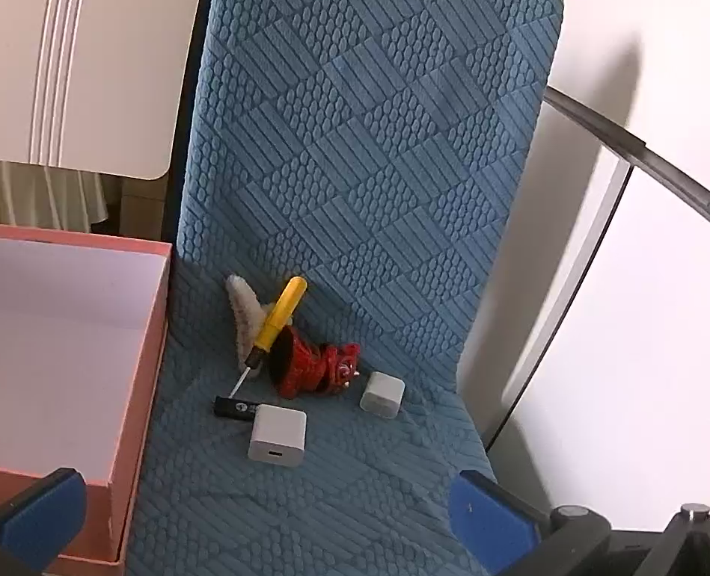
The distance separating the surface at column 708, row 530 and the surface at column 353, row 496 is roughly 425 mm.
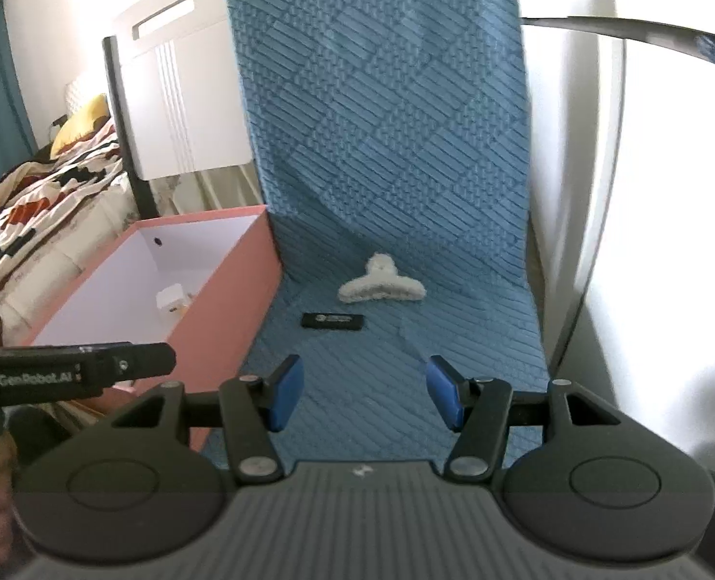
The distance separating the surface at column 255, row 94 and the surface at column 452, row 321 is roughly 366 mm.
